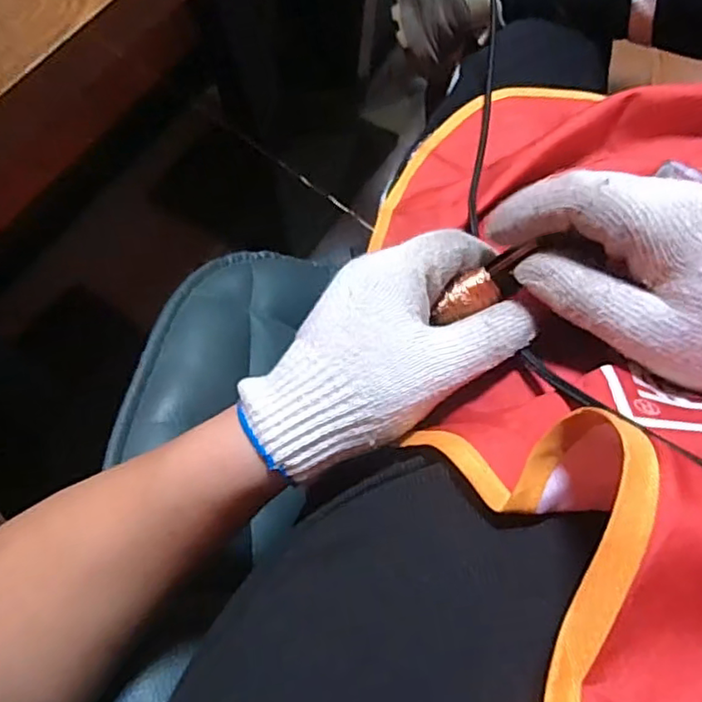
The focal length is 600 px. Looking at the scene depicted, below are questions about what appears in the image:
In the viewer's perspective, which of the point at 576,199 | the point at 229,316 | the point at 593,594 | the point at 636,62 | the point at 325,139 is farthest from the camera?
the point at 325,139

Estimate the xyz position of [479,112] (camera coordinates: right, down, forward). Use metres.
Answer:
(0.111, -0.205, 0.503)

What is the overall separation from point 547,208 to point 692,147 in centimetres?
27.0

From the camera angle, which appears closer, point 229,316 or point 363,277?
point 363,277

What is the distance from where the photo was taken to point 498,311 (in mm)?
289

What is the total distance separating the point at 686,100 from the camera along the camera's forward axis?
0.441 m

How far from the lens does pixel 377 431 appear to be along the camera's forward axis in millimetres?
278

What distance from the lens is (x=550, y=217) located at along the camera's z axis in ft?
0.870

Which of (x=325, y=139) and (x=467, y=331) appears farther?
(x=325, y=139)

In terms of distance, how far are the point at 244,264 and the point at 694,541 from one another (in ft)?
1.472

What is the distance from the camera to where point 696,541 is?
16.6 cm

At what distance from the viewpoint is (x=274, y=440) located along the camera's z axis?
274 millimetres

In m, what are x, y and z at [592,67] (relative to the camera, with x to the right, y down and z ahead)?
(0.248, -0.292, 0.600)

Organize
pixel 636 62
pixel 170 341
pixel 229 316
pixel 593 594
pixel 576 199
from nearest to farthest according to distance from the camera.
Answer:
1. pixel 593 594
2. pixel 576 199
3. pixel 170 341
4. pixel 229 316
5. pixel 636 62

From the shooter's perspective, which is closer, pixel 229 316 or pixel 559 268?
pixel 559 268

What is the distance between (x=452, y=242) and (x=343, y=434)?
0.355 feet

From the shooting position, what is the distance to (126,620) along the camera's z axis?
299 mm

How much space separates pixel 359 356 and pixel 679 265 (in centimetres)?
14.0

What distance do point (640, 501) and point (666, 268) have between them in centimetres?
12.5

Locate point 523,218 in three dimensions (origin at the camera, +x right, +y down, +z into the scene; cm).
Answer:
(7.9, -6.1, 27.1)

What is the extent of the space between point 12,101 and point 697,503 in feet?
4.156

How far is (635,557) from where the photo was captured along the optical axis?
0.538ft

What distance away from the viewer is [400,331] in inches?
10.93
